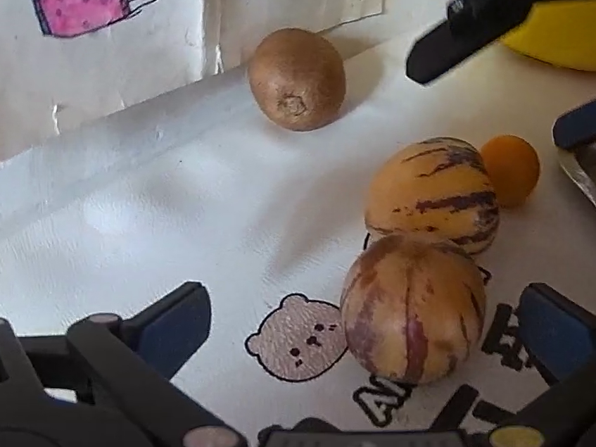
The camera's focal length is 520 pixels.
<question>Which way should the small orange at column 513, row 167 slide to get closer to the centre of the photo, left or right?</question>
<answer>Left.</answer>
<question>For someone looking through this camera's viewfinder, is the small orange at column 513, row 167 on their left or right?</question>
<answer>Right.</answer>
